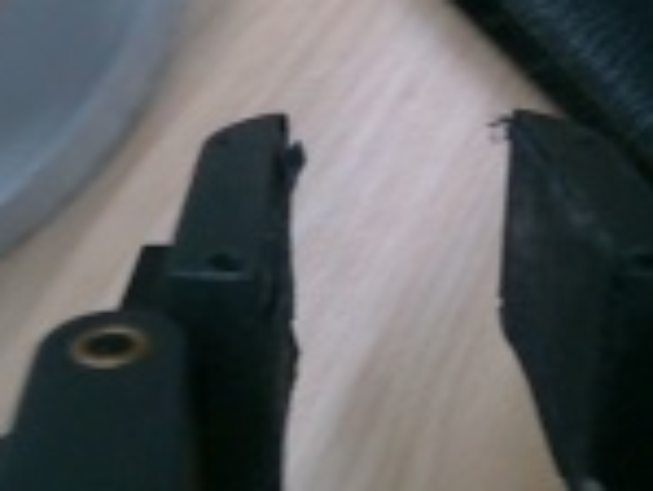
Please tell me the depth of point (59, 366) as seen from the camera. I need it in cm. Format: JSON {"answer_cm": 7.4}
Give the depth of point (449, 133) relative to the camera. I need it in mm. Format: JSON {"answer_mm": 176}
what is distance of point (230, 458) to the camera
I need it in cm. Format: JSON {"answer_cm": 8.4}
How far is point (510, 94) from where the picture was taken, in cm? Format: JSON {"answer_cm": 17.8}
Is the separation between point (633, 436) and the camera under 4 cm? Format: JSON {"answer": false}
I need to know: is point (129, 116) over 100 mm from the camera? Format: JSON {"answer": true}
